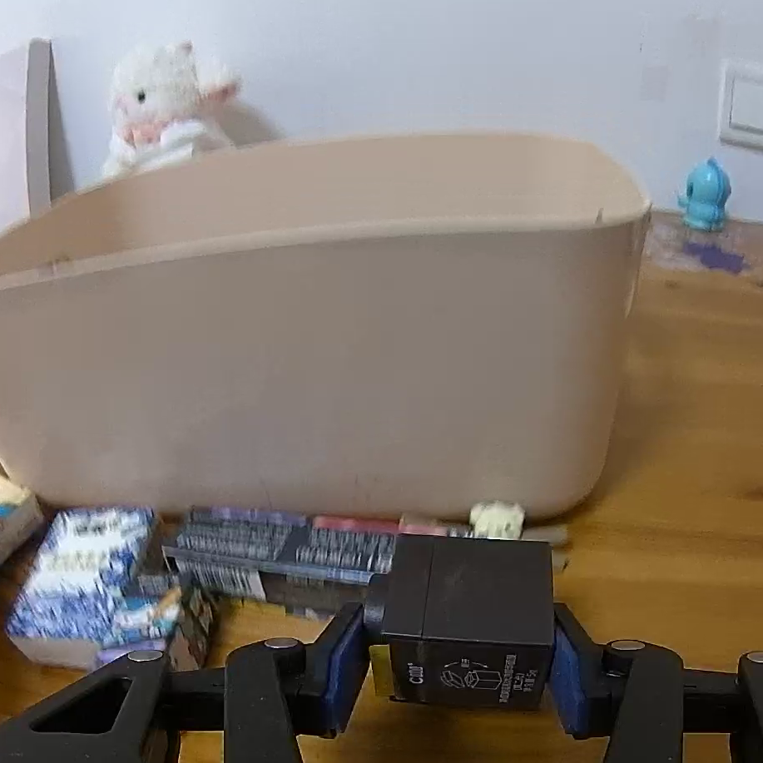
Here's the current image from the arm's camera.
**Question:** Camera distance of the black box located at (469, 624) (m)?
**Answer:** The z-distance from the camera to the black box located at (469, 624) is 0.12 meters.

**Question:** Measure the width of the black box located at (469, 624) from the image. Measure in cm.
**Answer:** The black box located at (469, 624) is approximately 3 centimeters in width.

